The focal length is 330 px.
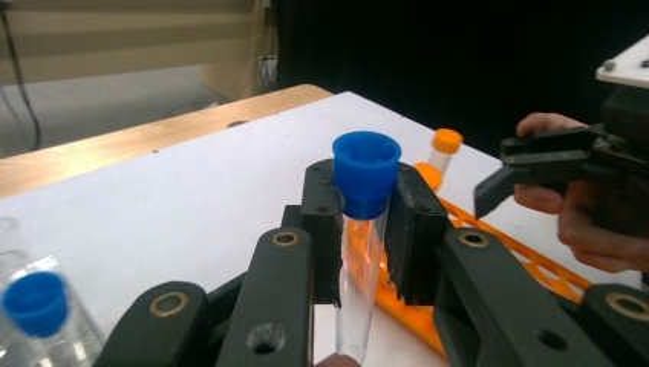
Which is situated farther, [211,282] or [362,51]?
[362,51]

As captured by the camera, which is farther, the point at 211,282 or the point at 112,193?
the point at 112,193

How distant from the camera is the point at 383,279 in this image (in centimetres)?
25.2

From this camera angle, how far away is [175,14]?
4.703 ft

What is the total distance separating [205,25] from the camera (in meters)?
1.550

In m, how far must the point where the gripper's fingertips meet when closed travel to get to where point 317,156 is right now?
0.333

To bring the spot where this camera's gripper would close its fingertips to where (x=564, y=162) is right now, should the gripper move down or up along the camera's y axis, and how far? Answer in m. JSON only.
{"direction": "up", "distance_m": 0.020}

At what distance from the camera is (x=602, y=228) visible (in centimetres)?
24.5

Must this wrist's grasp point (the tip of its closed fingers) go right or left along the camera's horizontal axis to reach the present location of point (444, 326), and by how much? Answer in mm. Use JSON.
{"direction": "right", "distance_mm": 17}

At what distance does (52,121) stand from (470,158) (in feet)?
6.177

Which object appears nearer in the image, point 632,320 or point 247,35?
point 632,320

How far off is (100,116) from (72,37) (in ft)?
1.803

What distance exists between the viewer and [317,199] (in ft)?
0.277

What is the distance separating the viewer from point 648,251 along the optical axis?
0.732ft

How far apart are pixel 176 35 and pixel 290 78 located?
1.799 feet

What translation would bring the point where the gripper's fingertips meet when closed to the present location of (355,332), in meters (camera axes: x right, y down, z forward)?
(0.001, 0.048, 0.008)

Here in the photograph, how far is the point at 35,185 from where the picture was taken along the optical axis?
1.121ft

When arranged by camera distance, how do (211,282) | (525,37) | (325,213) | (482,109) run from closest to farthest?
(325,213) < (211,282) < (525,37) < (482,109)

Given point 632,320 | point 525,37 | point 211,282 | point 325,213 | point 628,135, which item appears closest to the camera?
point 632,320

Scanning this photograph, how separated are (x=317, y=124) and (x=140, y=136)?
252 millimetres

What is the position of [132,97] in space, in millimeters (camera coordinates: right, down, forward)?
(-1106, -497, 1915)

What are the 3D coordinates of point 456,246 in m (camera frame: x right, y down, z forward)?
(0.028, 0.013, 0.069)

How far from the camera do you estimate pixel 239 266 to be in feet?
0.919

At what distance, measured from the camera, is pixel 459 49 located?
1081 mm

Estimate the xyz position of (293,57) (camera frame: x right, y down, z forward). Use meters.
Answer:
(-0.128, -0.543, 1.433)

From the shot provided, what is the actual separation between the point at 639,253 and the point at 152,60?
1.687 m

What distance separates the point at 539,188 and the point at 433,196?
0.196 meters
